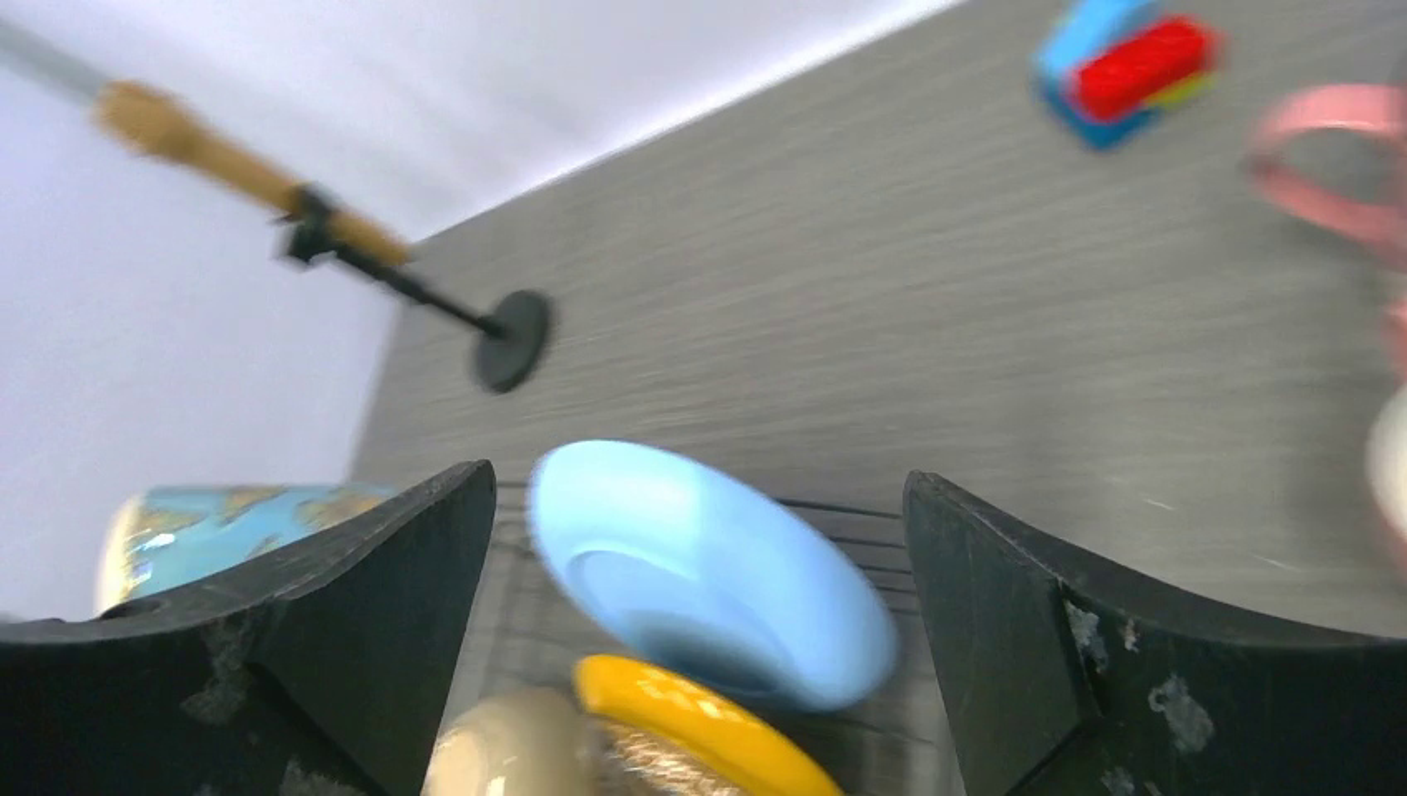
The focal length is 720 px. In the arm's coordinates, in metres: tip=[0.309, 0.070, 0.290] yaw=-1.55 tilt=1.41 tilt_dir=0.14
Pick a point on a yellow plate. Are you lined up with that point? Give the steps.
Yellow plate: at (637, 695)
Going straight down, the gripper lands at: (1037, 650)
Gap right in the image ≈ -0.143 m
Gap up in the image ≈ -0.022 m
Image right, in the arm's axes = (cos(yaw), sin(yaw)) = (cos(-1.55), sin(-1.55)) = (0.021, -1.000)
Image up, in the arm's axes = (-sin(yaw), cos(yaw)) = (1.000, 0.021)
Move = gap right · image right + gap up · image up = -0.143 · (0.021, -1.000) + (-0.022) · (1.000, 0.021) = (-0.025, 0.143) m
New position = tip + move = (0.309, 0.070) + (-0.025, 0.143) = (0.284, 0.213) m
Length of the move = √((-0.025)² + 0.143²) = 0.145 m
Lined up (within 0.02 m)? 0.145 ≥ 0.02, so no
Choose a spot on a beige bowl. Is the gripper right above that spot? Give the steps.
Beige bowl: at (515, 747)
Going straight down, the gripper lands at: (1037, 650)
Gap right in the image ≈ -0.284 m
Gap up in the image ≈ -0.039 m
Image right, in the arm's axes = (cos(yaw), sin(yaw)) = (cos(-1.55), sin(-1.55)) = (0.021, -1.000)
Image up, in the arm's axes = (-sin(yaw), cos(yaw)) = (1.000, 0.021)
Move = gap right · image right + gap up · image up = -0.284 · (0.021, -1.000) + (-0.039) · (1.000, 0.021) = (-0.045, 0.283) m
New position = tip + move = (0.309, 0.070) + (-0.045, 0.283) = (0.264, 0.353) m
Length of the move = √((-0.045)² + 0.283²) = 0.287 m
Lined up (within 0.02 m)? 0.287 ≥ 0.02, so no
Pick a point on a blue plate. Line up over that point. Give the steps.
Blue plate: at (686, 563)
Going straight down, the gripper lands at: (1037, 650)
Gap right in the image ≈ -0.094 m
Gap up in the image ≈ 0.024 m
Image right, in the arm's axes = (cos(yaw), sin(yaw)) = (cos(-1.55), sin(-1.55)) = (0.021, -1.000)
Image up, in the arm's axes = (-sin(yaw), cos(yaw)) = (1.000, 0.021)
Move = gap right · image right + gap up · image up = -0.094 · (0.021, -1.000) + 0.024 · (1.000, 0.021) = (0.022, 0.095) m
New position = tip + move = (0.309, 0.070) + (0.022, 0.095) = (0.331, 0.165) m
Length of the move = √(0.022² + 0.095²) = 0.098 m
Lined up already (within 0.02 m)? 0.098 ≥ 0.02, so no
